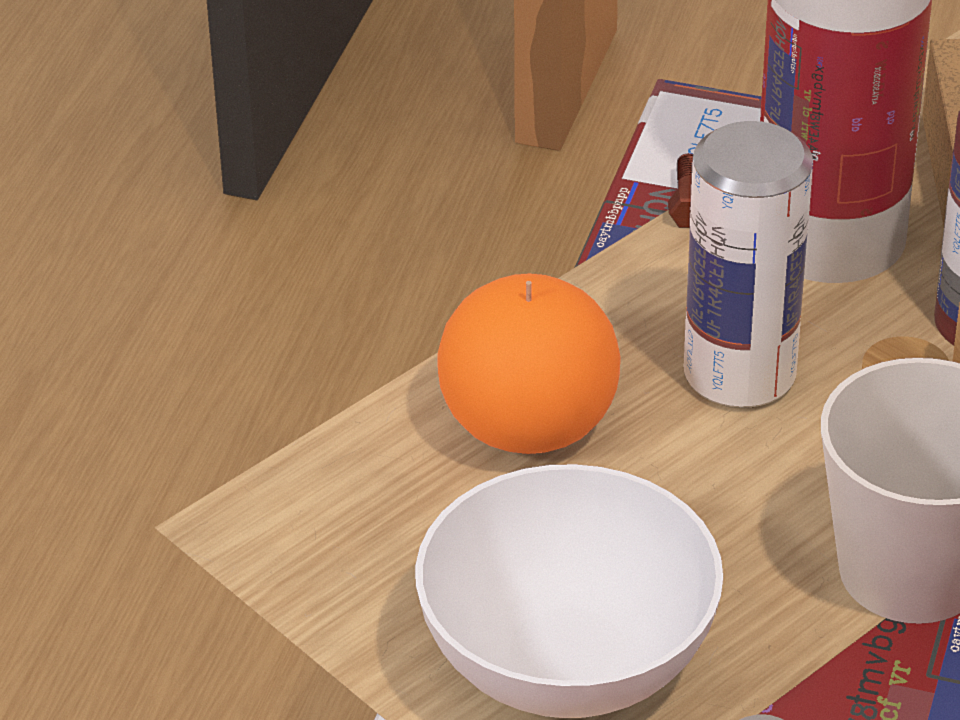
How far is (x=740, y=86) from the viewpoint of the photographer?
120.79 inches

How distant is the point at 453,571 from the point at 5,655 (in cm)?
126.7

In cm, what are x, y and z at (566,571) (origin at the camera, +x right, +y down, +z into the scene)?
(3.8, 9.2, 132.5)

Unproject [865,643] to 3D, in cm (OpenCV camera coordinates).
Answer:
(16.6, 12.2, 130.6)

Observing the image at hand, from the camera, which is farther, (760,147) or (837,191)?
(837,191)

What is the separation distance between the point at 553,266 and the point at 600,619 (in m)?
1.562

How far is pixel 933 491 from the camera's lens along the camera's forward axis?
1.346m

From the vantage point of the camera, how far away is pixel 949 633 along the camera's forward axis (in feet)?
4.296

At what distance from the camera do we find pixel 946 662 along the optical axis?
1297mm

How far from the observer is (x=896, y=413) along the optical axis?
132.5 cm

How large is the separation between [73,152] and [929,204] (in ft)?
5.268

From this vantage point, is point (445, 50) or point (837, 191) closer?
point (837, 191)

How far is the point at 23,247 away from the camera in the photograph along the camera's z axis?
2.891 m

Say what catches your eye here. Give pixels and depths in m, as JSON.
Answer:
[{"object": "bowl", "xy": [569, 588], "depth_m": 1.324}]

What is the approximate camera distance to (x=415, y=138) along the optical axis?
9.877ft

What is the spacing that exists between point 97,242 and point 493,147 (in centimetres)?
40.4

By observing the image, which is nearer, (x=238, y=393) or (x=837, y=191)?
(x=837, y=191)

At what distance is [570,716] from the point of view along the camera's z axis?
1.246 metres
